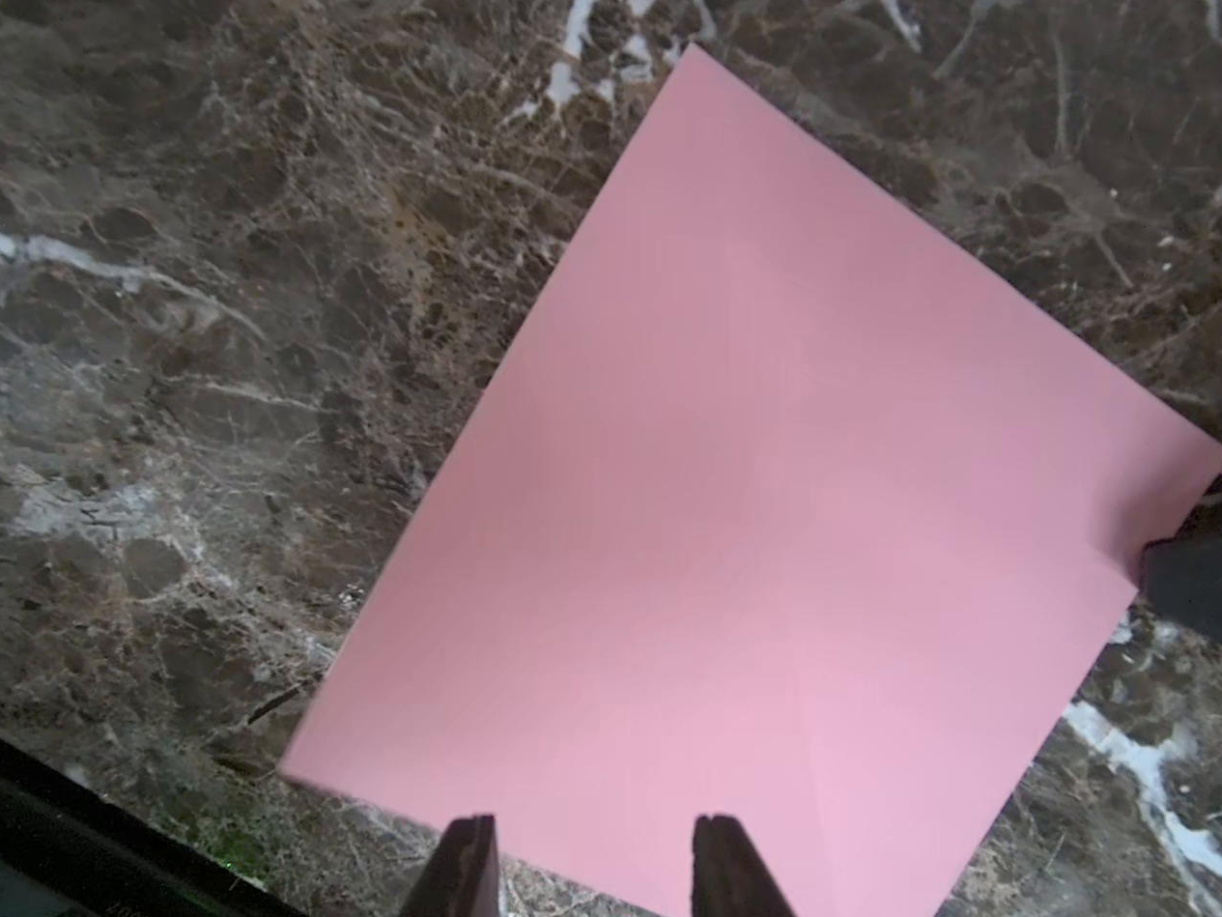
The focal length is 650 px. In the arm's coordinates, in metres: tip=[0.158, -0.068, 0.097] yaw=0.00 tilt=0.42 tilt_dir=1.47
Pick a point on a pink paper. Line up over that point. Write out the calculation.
Pink paper: at (756, 503)
Where the gripper would land: (578, 651)
Offset right in the image: about 0.052 m
Offset up in the image: about 0.038 m
Image right, in the arm's axes = (cos(yaw), sin(yaw)) = (cos(0.00), sin(0.00)) = (1.000, 0.000)
Image up, in the arm's axes = (-sin(yaw), cos(yaw)) = (0.000, 1.000)
Move = offset right * image right + offset up * image up = 0.052 * (1.000, 0.000) + 0.038 * (0.000, 1.000) = (0.052, 0.038) m
New position = tip + move = (0.158, -0.068) + (0.052, 0.038) = (0.210, -0.030) m
Length of the move = sqrt(0.052^2 + 0.038^2) = 0.064 m
Lined up before moving (within 0.02 m)? 0.064 >= 0.02, so no
